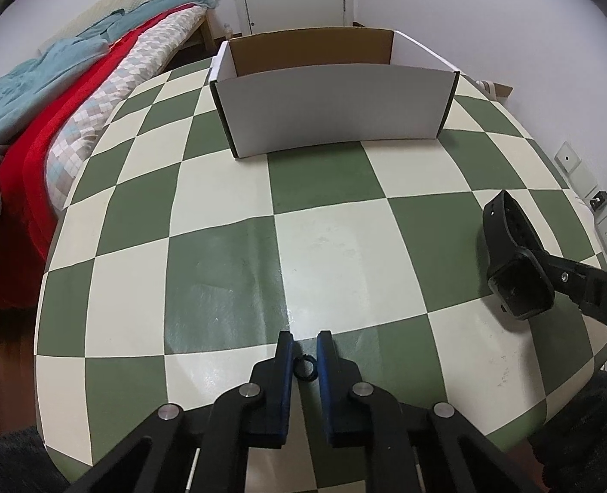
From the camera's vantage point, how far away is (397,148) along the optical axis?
0.193 meters

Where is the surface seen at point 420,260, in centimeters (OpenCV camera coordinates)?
(6.9, 0.7, 14.5)

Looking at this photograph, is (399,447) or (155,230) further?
(155,230)

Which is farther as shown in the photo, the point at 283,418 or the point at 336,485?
the point at 336,485

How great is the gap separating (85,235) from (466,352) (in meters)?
0.296

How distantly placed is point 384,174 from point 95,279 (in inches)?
9.01

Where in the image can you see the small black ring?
[305,368]

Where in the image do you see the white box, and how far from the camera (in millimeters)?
[335,102], 165 millimeters

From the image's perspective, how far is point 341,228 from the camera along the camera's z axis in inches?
6.23

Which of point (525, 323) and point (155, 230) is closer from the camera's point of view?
point (525, 323)

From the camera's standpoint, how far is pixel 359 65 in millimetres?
139

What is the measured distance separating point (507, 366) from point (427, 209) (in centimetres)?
11.4

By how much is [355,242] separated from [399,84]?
0.119 meters

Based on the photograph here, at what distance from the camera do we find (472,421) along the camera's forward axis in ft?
0.314

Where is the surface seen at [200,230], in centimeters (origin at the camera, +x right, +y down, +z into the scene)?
(-6.8, -1.1, 16.5)

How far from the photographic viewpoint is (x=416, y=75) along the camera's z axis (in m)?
0.146

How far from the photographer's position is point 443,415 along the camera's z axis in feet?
0.179

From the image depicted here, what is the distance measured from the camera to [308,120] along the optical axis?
175 millimetres

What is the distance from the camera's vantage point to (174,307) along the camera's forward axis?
0.139 m

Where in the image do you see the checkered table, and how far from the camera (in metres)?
(224, 279), 0.147 metres
